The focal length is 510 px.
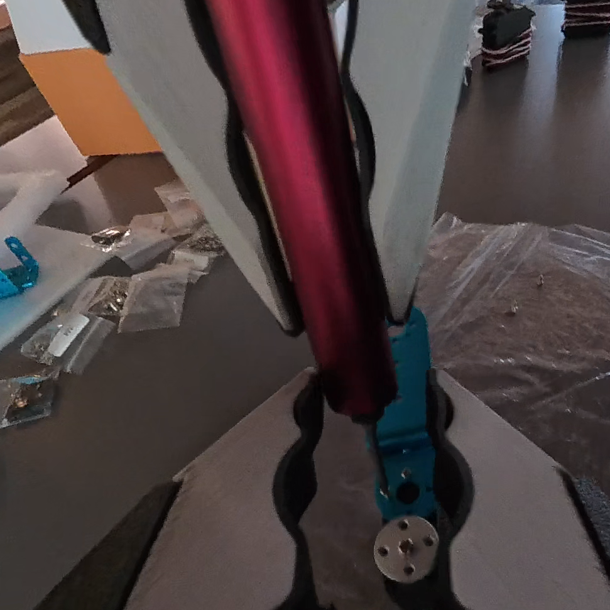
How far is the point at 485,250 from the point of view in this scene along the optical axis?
0.312 metres

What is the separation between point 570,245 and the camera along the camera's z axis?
0.976ft

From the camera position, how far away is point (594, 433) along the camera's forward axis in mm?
198

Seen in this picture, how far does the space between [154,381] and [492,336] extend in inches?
7.51

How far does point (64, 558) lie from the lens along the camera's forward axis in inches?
8.87

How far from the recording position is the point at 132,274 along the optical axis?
385mm

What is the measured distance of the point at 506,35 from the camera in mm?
497

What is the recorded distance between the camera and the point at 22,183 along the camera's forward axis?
0.515m

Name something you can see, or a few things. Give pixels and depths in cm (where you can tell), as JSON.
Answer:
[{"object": "silver round horn", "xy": [404, 549], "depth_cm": 13.6}, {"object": "blue bracket", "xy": [403, 426], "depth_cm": 15.1}, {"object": "clear plastic bag", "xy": [582, 342]}]

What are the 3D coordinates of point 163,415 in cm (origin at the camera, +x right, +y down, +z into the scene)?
(-7.4, 6.3, 27.8)

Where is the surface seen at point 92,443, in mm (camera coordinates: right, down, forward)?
(-110, 77, 276)

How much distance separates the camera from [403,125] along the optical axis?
0.345ft
